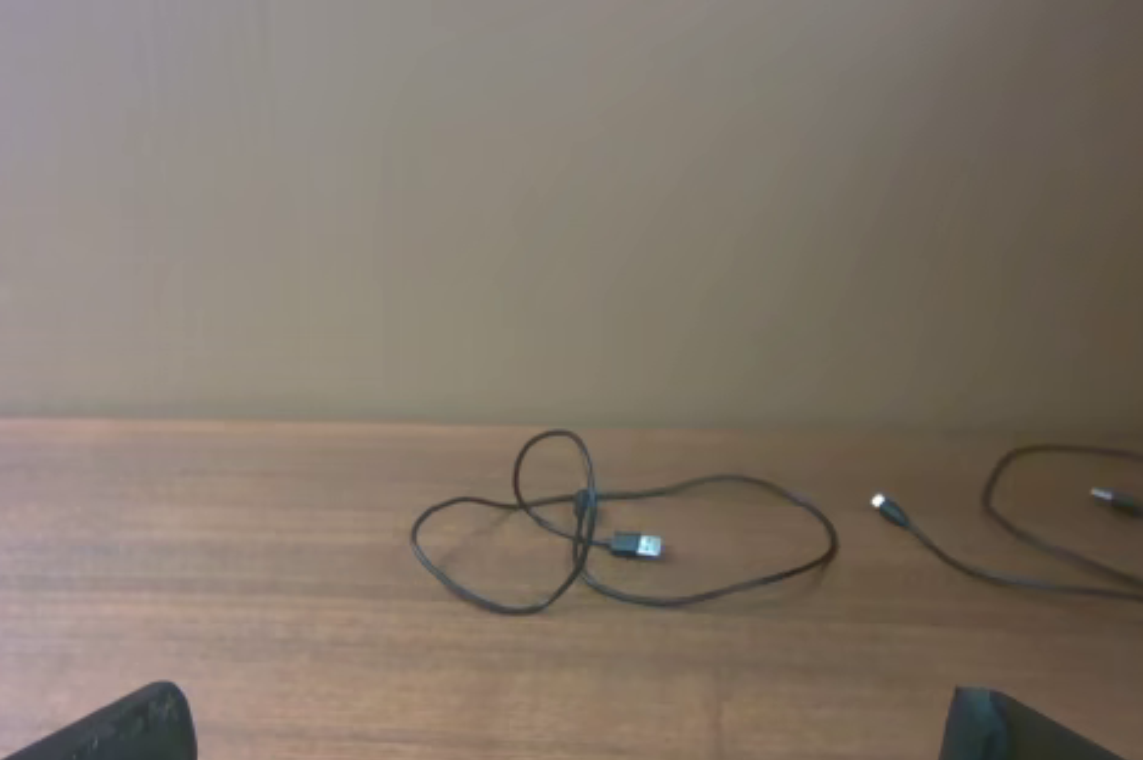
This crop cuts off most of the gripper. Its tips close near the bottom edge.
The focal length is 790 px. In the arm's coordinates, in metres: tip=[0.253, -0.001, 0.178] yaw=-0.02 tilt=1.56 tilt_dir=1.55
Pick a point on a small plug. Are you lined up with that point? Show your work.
Small plug: at (632, 546)
Spot straight below the gripper: below the image
Offset right in the image ≈ 0.031 m
Offset up in the image ≈ 0.326 m
Image right, in the arm's axes = (cos(yaw), sin(yaw)) = (cos(-0.02), sin(-0.02)) = (1.000, -0.020)
Image up, in the arm's axes = (-sin(yaw), cos(yaw)) = (0.020, 1.000)
Move = offset right · image right + offset up · image up = 0.031 · (1.000, -0.020) + 0.326 · (0.020, 1.000) = (0.038, 0.325) m
Target = tip + move = (0.253, -0.001) + (0.038, 0.325) = (0.291, 0.324) m
Distance to move = √(0.038² + 0.325²) = 0.327 m
Lined up (within 0.02 m)? 0.327 ≥ 0.02, so no
